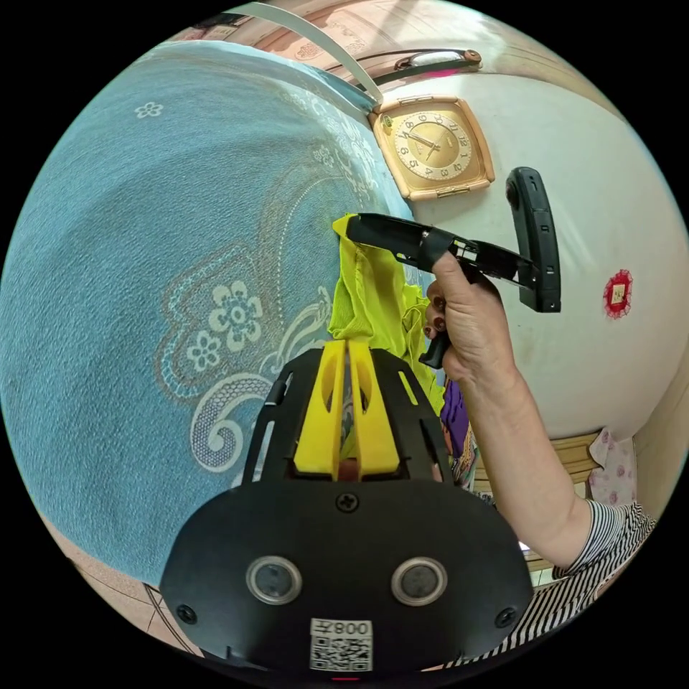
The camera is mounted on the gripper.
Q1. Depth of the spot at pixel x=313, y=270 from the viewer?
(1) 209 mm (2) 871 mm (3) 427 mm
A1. 1

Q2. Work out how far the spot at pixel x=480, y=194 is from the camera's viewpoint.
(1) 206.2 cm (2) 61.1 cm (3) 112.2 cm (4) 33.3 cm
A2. 2

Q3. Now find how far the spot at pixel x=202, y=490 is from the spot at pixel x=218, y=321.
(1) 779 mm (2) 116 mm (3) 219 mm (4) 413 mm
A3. 2

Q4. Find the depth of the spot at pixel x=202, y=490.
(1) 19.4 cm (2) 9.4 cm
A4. 2

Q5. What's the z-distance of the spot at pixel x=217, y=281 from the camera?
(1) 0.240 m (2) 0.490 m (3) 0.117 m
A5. 3

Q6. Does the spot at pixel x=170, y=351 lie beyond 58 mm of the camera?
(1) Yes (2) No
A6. 1

